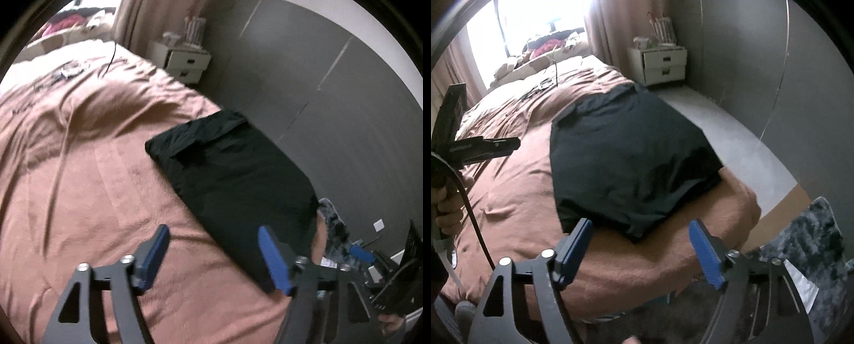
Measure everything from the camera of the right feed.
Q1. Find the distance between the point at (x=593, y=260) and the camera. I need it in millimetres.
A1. 197 millimetres

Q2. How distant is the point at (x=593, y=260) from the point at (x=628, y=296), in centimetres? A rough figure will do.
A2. 7 centimetres

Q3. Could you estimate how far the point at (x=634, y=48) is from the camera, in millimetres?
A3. 984 millimetres

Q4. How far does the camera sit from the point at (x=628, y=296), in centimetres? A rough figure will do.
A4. 18 centimetres

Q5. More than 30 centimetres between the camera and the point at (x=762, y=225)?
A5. yes

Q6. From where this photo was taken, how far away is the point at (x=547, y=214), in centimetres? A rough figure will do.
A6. 24 centimetres

